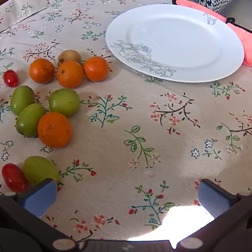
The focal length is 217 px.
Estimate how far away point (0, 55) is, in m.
0.288
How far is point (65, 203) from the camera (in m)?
0.180
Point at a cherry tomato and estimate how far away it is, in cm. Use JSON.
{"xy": [15, 177], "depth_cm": 17.3}
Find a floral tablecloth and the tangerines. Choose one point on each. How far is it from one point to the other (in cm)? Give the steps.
Floral tablecloth: pixel (188, 132), depth ≈ 22.4 cm
Tangerines: pixel (55, 129), depth ≈ 19.1 cm
Gap in the image plane ≈ 13.1 cm
Depth gap = 22.4 − 19.1 = 3.3 cm
Total distance = √(gap in the image plane² + depth gap²) = √(13.1² + 3.3²) = 13.5 cm
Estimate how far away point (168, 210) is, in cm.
18.1
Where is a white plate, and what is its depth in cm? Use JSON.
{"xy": [226, 62], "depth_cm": 26.6}
